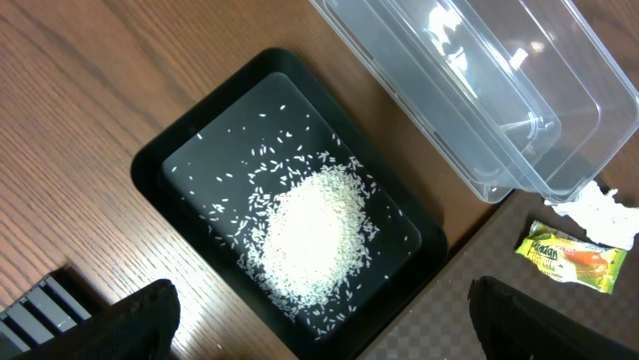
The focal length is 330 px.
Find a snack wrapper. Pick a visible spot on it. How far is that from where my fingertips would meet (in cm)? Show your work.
Where the fingertips would meet: at (318, 295), depth ≈ 9.5 cm
Snack wrapper: at (575, 261), depth ≈ 37.9 cm
Forward = object depth - fingertip depth = 37.9 - 9.5 = 28.4 cm
Right of the fingertips ≈ 30.1 cm
Down from the fingertips ≈ 6.1 cm
Total distance = √(forward² + right² + down²) = √(28.4² + 30.1² + 6.1²) = 41.8 cm
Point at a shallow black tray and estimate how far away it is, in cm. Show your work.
Location: (274, 83)
Edges: (199, 103), (397, 313)
Span in the image = √((397 - 199)² + (313 - 103)²) = 289 px
True span ≈ 29.1 cm
Distance from the camera = focal length × true span / span in the image = 330 × 29.1 / 289 = 33.2 cm
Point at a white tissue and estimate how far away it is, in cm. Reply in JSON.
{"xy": [609, 220], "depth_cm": 38.2}
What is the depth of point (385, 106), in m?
0.359
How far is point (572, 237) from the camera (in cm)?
38.2
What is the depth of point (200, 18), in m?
0.331
